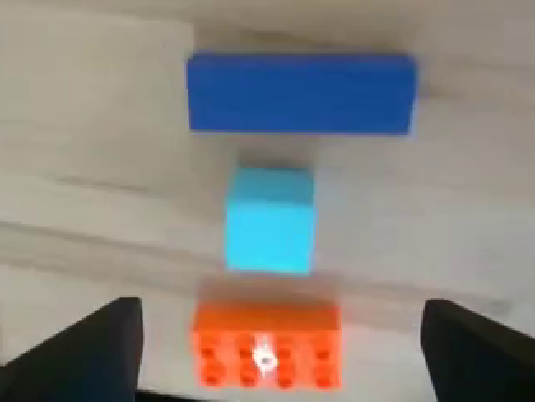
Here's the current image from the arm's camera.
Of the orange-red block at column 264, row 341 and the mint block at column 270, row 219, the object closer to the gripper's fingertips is the mint block.
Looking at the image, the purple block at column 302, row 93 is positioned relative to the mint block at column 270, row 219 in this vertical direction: up.
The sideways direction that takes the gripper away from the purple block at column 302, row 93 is left.
